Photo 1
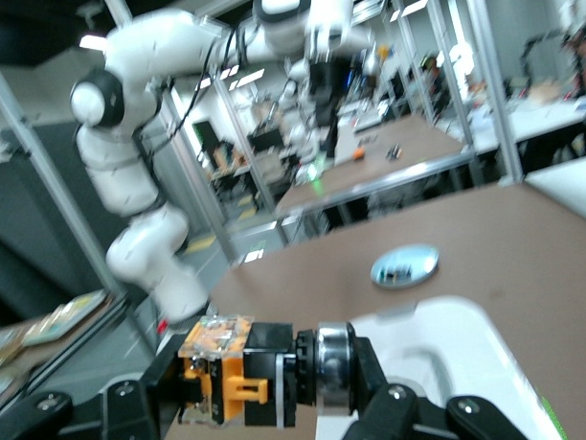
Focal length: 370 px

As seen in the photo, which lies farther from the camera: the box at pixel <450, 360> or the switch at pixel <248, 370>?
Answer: the box
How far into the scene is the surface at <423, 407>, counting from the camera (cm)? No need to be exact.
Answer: 11 cm
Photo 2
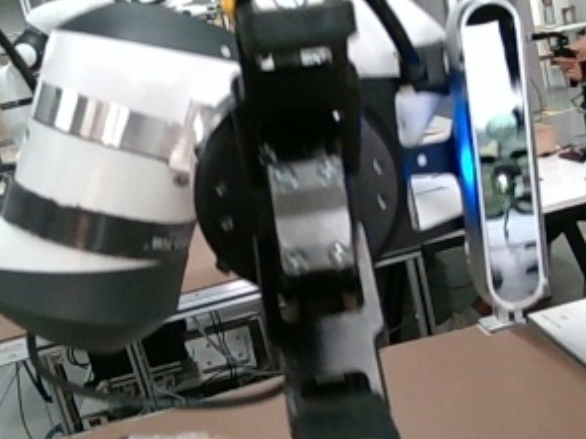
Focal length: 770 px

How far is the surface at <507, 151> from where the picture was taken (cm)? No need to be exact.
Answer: 32 cm
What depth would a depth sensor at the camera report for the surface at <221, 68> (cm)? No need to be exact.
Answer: 36 cm
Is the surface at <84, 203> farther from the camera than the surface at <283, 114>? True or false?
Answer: true
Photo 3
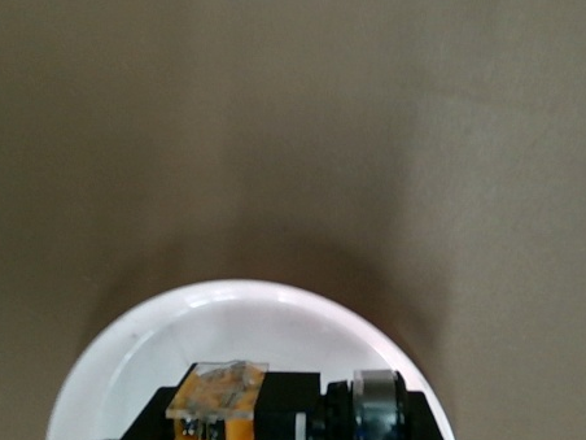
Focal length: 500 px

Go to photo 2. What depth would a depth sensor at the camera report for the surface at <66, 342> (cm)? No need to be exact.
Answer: 40 cm
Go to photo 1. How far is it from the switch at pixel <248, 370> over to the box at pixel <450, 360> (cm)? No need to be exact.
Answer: 65 cm
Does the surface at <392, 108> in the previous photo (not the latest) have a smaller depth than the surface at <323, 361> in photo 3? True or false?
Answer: false
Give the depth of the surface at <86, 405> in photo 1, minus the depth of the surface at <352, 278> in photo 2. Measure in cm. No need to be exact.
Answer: -18 cm
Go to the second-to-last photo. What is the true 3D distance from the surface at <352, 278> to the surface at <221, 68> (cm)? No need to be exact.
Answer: 13 cm
